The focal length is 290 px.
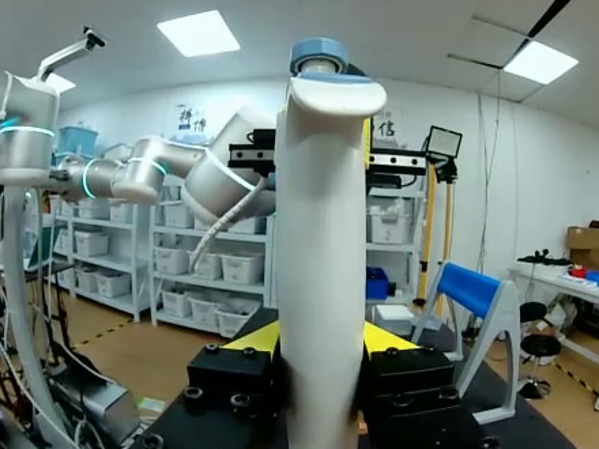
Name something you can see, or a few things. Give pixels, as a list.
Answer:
- white plastic pipette (320, 270)

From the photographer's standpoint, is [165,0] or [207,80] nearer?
[165,0]

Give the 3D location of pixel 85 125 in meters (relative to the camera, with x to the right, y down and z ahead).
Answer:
(-3.255, -1.432, 3.232)

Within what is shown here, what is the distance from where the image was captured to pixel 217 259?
7.775 ft

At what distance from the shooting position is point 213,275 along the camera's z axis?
7.772 feet

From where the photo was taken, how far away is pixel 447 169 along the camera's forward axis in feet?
6.850

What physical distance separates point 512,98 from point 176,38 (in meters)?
3.562

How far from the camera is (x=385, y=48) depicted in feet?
6.855

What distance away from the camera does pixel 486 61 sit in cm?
189.3

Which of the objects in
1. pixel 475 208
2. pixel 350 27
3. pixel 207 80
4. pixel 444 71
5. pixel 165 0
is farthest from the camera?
pixel 207 80

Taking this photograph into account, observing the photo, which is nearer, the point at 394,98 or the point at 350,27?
the point at 350,27

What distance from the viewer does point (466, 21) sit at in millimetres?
1455

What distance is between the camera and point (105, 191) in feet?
2.329

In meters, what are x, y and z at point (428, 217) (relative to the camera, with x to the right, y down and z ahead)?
(0.937, -0.053, 1.955)

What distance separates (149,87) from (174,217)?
192.3 centimetres

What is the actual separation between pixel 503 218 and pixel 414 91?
163.9cm

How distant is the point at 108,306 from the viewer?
103.96 inches

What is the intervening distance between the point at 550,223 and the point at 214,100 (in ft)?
13.514
